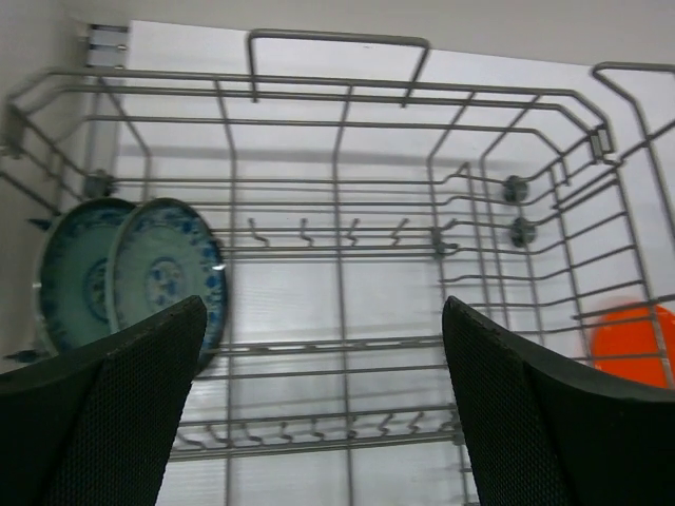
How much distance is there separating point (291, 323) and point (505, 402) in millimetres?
348

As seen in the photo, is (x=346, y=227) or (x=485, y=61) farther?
(x=485, y=61)

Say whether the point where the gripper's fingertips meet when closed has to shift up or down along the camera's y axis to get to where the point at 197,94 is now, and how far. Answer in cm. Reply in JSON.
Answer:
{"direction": "up", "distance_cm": 15.0}

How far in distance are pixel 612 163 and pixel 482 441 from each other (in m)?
0.343

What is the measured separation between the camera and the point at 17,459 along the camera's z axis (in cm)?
6.3

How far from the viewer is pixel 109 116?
1.381 ft

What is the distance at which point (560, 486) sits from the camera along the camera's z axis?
0.071 metres

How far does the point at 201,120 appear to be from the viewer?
1.241 feet

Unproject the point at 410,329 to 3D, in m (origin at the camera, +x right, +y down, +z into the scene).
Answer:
(0.079, 0.079, 0.448)

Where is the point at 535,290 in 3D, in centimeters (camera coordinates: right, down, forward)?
(23.4, 4.0, 48.9)

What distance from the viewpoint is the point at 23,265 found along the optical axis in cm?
35.0

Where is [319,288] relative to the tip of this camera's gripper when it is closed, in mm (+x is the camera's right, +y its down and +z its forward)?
(-14, 17, 292)

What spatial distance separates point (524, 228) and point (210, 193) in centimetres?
34.9

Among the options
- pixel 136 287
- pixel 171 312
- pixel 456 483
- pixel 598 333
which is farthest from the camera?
pixel 598 333

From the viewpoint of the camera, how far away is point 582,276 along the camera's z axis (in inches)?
19.94

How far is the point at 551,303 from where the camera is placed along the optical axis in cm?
48.0

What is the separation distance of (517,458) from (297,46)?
540 millimetres

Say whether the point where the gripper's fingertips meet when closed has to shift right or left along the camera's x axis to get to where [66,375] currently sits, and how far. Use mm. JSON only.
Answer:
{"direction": "left", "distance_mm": 47}

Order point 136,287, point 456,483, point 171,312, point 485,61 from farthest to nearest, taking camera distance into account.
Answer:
point 485,61 → point 456,483 → point 136,287 → point 171,312

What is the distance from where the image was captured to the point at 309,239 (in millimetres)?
452

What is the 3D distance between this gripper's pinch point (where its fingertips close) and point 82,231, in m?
0.251

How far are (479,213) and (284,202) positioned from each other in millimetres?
238

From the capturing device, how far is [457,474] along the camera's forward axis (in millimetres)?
414

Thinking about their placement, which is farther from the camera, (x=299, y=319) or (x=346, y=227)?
(x=346, y=227)

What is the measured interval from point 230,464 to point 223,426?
0.112 feet

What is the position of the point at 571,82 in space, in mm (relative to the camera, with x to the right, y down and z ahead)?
(336, -251, 590)

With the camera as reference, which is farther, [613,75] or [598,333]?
[613,75]
